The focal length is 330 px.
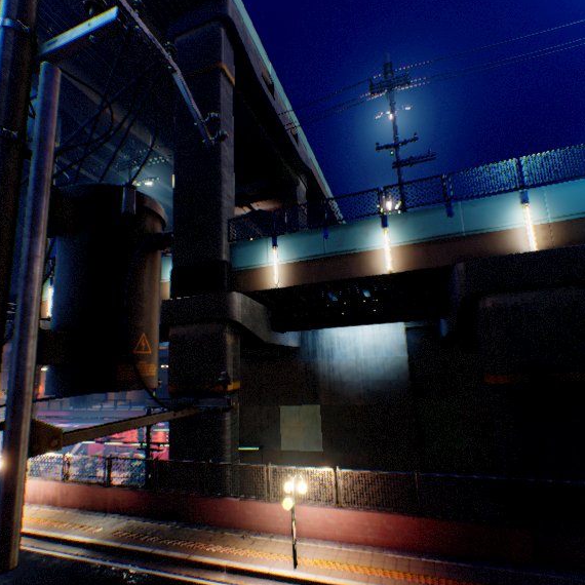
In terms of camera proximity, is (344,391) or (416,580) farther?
(344,391)

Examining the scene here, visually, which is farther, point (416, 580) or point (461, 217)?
point (461, 217)

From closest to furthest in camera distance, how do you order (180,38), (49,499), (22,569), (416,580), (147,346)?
(147,346) < (416,580) < (22,569) < (49,499) < (180,38)

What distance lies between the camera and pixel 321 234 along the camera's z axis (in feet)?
49.5

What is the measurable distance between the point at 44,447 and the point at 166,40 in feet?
83.5

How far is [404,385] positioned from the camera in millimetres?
20780

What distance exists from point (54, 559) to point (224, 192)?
15871 mm

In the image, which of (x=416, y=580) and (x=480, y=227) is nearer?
(x=416, y=580)

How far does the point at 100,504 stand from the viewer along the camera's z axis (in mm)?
13569

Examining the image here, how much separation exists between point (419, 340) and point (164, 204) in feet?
94.0

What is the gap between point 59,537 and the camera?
11579 mm

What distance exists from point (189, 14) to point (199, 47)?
8.18ft

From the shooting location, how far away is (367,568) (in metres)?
8.90

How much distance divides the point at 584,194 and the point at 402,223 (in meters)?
6.22

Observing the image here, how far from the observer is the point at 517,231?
1250 cm

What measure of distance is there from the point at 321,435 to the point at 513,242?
16.2 meters

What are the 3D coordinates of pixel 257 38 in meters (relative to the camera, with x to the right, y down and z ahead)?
(-2.42, -17.37, 23.44)

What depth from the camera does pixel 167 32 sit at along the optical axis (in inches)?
797

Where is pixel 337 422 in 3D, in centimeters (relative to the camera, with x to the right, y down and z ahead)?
(302, 881, 2170)

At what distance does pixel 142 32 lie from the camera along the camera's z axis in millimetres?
3898

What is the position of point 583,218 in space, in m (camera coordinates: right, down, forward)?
(10.42, -2.62, 11.88)

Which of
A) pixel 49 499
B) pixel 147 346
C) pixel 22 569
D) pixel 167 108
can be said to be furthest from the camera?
pixel 167 108

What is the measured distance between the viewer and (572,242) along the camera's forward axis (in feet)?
38.8
